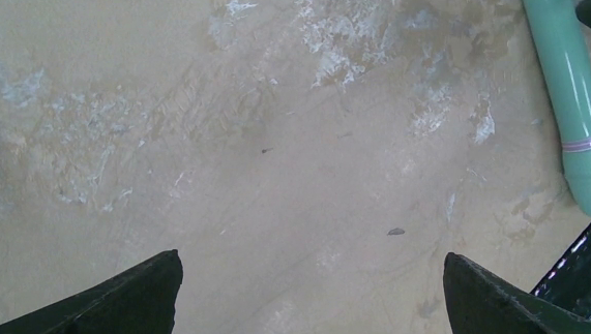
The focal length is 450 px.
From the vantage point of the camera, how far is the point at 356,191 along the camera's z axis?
351 mm

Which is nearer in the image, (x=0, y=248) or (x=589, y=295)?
(x=0, y=248)

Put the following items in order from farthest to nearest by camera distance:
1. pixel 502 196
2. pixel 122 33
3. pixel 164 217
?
pixel 502 196
pixel 164 217
pixel 122 33

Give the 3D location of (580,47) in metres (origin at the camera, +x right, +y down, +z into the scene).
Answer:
(0.214, -0.091, 0.319)

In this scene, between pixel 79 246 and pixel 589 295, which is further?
pixel 589 295

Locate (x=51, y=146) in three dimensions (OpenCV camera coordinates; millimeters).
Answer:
(-169, -14, 326)

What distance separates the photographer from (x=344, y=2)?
0.328 meters

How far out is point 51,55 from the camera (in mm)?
317

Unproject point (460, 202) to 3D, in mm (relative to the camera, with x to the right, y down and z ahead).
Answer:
(138, 29, 361)

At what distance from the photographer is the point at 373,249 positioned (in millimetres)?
360

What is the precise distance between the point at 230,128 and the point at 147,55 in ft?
0.245

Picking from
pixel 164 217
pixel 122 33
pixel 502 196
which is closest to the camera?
pixel 122 33

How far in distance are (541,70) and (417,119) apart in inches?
4.44

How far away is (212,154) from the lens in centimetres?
33.7

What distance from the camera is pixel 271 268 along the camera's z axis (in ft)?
1.164

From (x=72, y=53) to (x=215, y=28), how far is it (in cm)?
9.7

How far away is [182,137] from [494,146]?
9.73 inches

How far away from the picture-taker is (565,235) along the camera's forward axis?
37.6 centimetres

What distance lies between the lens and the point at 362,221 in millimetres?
356

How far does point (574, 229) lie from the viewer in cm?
37.6

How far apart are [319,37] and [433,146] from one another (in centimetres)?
12.3

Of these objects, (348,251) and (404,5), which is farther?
(348,251)

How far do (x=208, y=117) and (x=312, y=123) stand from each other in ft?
0.249
